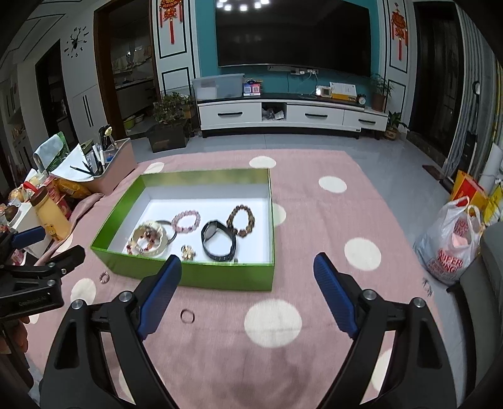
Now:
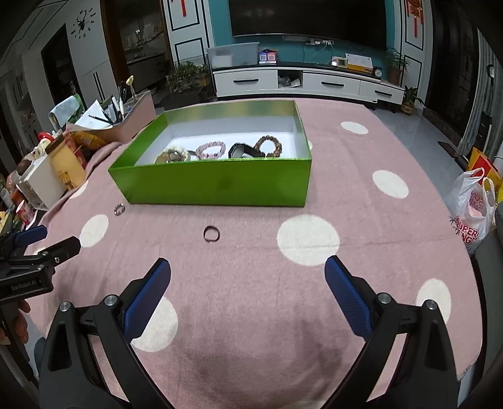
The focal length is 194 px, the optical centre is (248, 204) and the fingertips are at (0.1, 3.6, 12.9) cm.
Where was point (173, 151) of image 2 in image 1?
[149, 227]
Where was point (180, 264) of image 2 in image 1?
[162, 340]
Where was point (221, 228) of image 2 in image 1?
[196, 311]
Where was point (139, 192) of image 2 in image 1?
[119, 267]
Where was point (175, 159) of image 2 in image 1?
[151, 235]
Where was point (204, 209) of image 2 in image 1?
[180, 289]
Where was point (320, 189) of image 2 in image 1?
[289, 270]
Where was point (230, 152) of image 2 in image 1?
[203, 230]
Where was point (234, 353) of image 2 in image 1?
out of view
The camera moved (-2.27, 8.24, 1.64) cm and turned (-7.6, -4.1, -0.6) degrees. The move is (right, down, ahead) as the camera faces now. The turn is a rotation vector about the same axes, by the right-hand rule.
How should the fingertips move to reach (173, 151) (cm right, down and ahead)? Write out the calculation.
In image 1: (149, 227)
Lens distortion: too large to triangulate
Depth by eye: about 29.1 cm
Right of the camera: about -12.2 cm
Down from the camera: about -8.6 cm
From the fingertips = (right, down, depth) - fingertips = (-12.2, -8.6, 29.1) - (0.1, 3.6, 12.9) = (-12.3, -12.2, 16.2) cm
Between the fingers? no
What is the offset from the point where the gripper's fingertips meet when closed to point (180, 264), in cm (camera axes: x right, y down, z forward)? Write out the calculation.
In image 1: (162, 340)
Lens distortion: too large to triangulate
Depth by eye: about 20.2 cm
Right of the camera: about -7.7 cm
Down from the camera: about 6.7 cm
From the fingertips = (right, down, depth) - fingertips = (-7.7, 6.7, 20.2) - (0.1, 3.6, 12.9) = (-7.8, 3.1, 7.3) cm
Between the fingers? no
